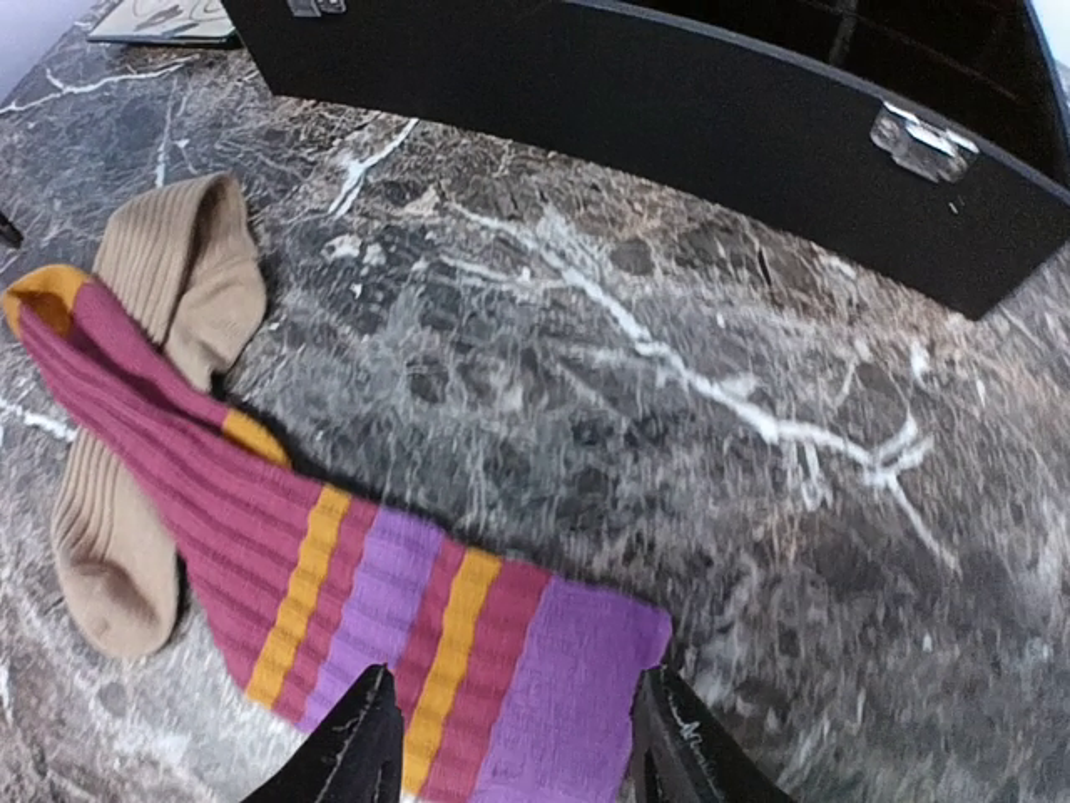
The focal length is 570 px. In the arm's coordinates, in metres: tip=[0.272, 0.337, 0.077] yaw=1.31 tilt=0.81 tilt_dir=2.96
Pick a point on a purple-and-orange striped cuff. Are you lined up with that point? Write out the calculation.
Purple-and-orange striped cuff: pixel (485, 671)
Where the gripper would land if lowered straight down: (540, 662)
Gap right in the picture: about -0.016 m
Gap up in the picture: about -0.003 m
Picture right, in the arm's axes = (cos(yaw), sin(yaw)) = (cos(1.31), sin(1.31)) = (0.258, 0.966)
Picture up, in the arm's axes = (-sin(yaw), cos(yaw)) = (-0.966, 0.258)
Move = gap right * picture right + gap up * picture up = -0.016 * (0.258, 0.966) + (-0.003) * (-0.966, 0.258) = (-0.001, -0.016) m
Target = tip + move = (0.272, 0.337) + (-0.001, -0.016) = (0.271, 0.321) m
Length of the move = sqrt((-0.001)^2 + (-0.016)^2) = 0.016 m
Lined up (within 0.02 m)? 0.016 < 0.02, so yes
